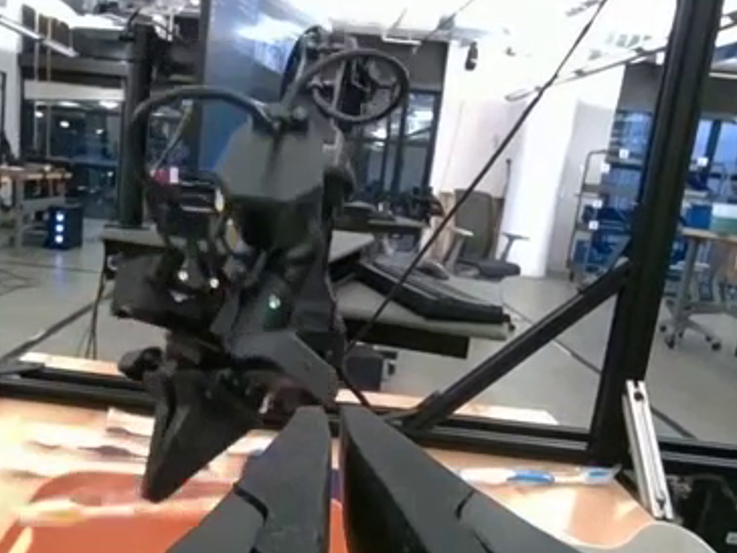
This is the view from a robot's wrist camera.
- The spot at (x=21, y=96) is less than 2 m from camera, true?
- no
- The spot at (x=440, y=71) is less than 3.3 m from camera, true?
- no
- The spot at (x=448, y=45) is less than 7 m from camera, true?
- yes
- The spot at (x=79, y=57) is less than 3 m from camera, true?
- no
